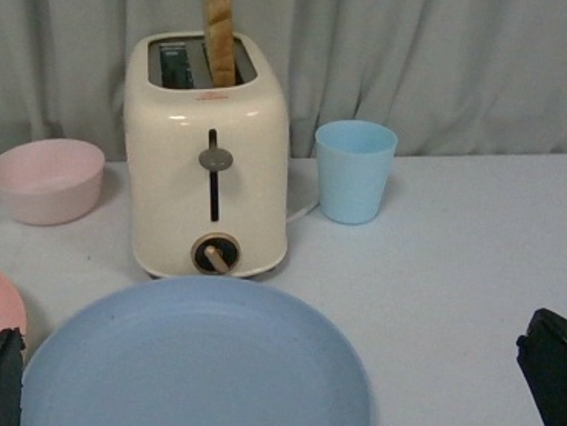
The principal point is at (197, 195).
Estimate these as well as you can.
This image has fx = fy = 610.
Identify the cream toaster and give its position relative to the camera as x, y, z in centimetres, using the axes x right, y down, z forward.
[0.6, -3.7, 45.6]

